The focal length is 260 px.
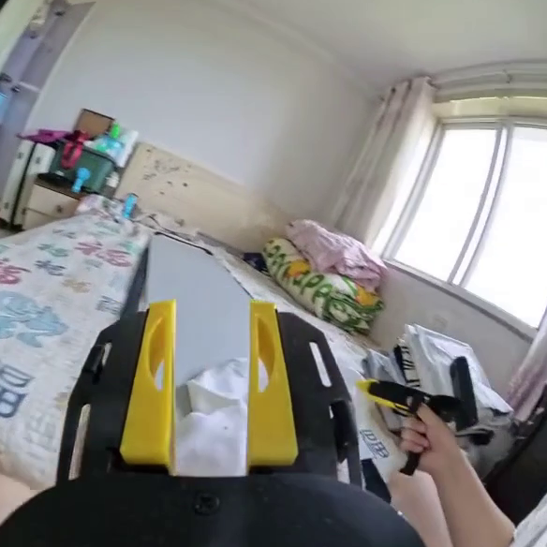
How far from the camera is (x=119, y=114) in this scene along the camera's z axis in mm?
2149

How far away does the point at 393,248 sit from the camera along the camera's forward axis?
2598 mm

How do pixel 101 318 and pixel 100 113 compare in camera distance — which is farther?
pixel 100 113

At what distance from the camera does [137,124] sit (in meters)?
2.247

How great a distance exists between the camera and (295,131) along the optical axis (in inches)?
113.67

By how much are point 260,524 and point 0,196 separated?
3446mm

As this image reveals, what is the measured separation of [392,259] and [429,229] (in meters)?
0.474

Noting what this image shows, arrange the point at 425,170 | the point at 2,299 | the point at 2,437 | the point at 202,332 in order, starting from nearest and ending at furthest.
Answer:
the point at 2,437, the point at 2,299, the point at 202,332, the point at 425,170

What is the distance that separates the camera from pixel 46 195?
1.575 meters

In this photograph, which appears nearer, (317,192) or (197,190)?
(197,190)

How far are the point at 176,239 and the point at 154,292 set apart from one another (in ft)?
4.277

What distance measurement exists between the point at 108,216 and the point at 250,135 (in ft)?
5.996

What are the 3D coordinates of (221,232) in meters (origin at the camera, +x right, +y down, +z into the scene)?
(-0.546, -0.441, 2.775)

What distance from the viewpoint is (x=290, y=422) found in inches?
2.66

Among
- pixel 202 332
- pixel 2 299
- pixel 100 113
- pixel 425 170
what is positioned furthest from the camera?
pixel 425 170

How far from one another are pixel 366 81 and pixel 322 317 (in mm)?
3100

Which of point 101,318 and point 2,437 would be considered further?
point 101,318

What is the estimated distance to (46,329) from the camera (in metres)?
0.371

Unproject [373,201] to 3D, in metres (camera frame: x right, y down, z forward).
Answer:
(1.002, -0.705, 2.527)

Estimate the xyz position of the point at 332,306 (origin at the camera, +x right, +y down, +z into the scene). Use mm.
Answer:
(432, 232, 1890)

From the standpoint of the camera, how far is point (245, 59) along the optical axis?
2473 millimetres

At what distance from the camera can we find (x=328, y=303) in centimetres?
187.6

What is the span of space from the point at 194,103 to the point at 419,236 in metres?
2.629
